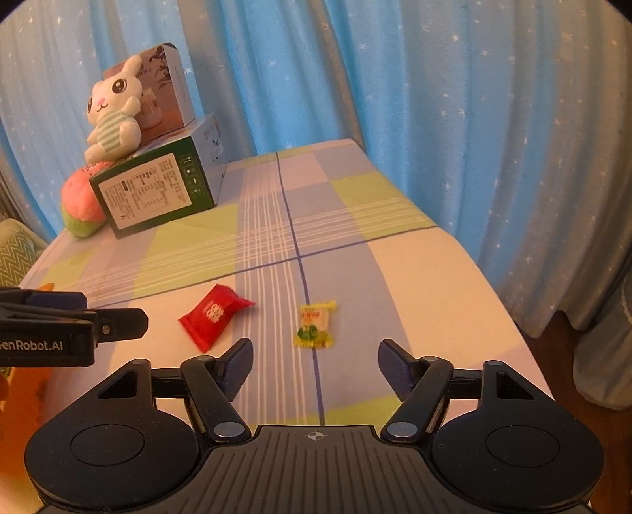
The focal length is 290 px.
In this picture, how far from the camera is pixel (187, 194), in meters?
0.43
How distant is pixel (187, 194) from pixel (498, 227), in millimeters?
864
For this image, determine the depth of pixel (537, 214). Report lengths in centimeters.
71
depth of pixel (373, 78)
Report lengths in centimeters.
56
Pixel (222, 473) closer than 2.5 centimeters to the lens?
No
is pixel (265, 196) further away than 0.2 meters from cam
Yes
